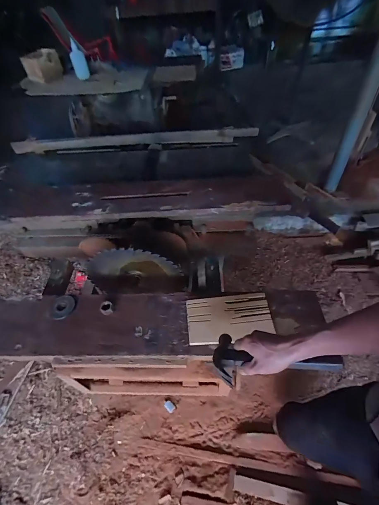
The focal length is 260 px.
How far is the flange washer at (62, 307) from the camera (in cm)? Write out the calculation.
Edges: (52, 307), (75, 307)
True size: about 6.8 cm
Apparent size = 75 - 52 = 23 px
Distance from the camera = focal length * true size / apparent size = 260 * 6.8 / 23 = 76.9 cm
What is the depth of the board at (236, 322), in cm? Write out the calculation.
Edges: (187, 324), (271, 315)
True size: about 22.5 cm
Apparent size = sqrt((271 - 187)^2 + (324 - 315)^2) = 84 px
Distance from the camera = focal length * true size / apparent size = 260 * 22.5 / 84 = 69.6 cm
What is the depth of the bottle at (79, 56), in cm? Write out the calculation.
Edges: (70, 36), (84, 80)
True size: about 25.7 cm
Apparent size = sqrt((84 - 70)^2 + (80 - 36)^2) = 46 px
Distance from the camera = focal length * true size / apparent size = 260 * 25.7 / 46 = 145.3 cm
